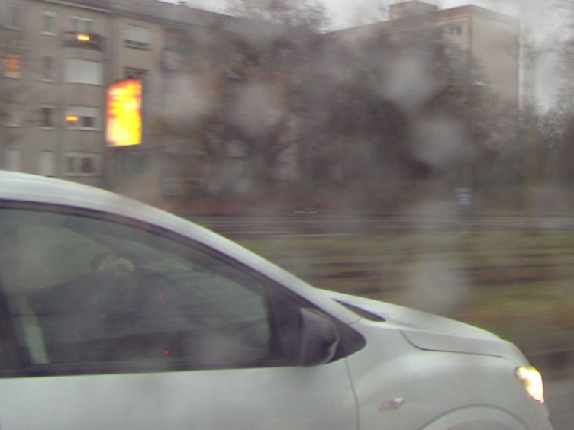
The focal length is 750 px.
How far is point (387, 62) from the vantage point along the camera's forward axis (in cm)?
3515

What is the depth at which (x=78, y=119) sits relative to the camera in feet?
158

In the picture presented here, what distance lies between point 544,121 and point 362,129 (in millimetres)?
12041

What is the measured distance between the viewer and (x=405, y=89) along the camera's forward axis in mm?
40219

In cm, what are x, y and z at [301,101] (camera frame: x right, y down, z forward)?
(77, -570, 3879)

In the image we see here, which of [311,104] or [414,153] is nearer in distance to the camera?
[311,104]

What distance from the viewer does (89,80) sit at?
48.3 metres

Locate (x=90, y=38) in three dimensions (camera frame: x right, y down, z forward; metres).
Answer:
(-12.76, -11.04, 48.16)

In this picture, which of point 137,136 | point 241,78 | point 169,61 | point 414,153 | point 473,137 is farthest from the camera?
point 169,61

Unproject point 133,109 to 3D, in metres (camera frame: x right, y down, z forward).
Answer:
(-6.05, -4.01, 29.41)

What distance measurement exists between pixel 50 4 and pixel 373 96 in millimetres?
22003

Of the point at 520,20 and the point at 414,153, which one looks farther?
the point at 414,153

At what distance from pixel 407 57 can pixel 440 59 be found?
155 centimetres

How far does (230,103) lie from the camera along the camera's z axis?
3554 cm

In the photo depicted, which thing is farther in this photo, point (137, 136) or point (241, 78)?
point (241, 78)

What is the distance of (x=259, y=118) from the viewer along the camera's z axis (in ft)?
115

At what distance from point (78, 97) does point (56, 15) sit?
5271 mm

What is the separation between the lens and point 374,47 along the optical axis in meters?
34.9

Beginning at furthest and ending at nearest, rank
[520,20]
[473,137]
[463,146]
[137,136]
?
1. [473,137]
2. [463,146]
3. [137,136]
4. [520,20]

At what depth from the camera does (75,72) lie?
47787 millimetres

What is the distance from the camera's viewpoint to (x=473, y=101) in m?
41.1

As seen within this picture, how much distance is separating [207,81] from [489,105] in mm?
16834

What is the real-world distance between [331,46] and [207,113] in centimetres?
681
